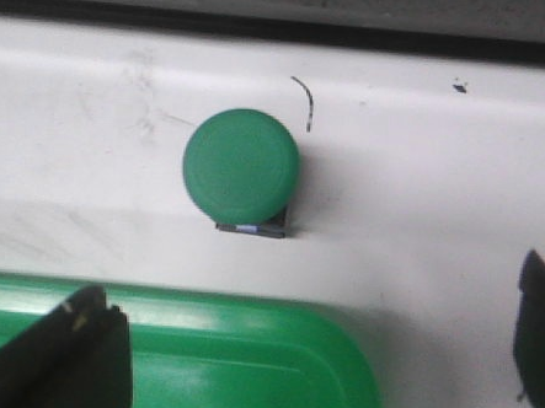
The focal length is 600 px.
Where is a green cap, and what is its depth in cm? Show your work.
Position in the image: (240, 155)
Edges: (183, 167), (298, 167)
Apparent span = 298 - 183 = 115 px
Physical span ≈ 3.7 cm
Depth = focal length · physical span / apparent span = 600 · 3.7 / 115 = 19.3 cm
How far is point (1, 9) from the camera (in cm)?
28.7
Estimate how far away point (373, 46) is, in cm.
28.6
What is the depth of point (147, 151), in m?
0.269
